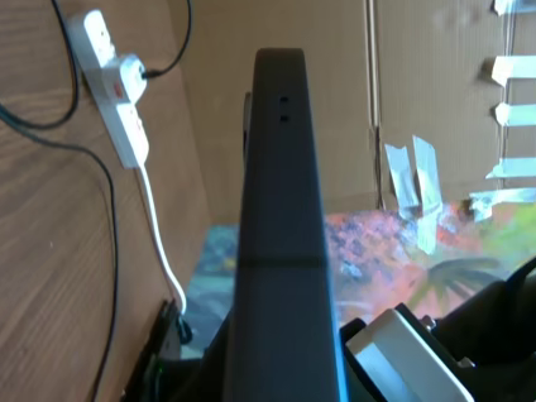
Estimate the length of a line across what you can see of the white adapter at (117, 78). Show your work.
Real size ~ 19.9 cm
Edges: (89, 13), (148, 150)
Size in the image = sqrt((148 - 89)**2 + (150 - 13)**2) = 149 px
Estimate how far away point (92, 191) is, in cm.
48.7
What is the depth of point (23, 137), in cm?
37.0
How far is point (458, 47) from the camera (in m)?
0.939
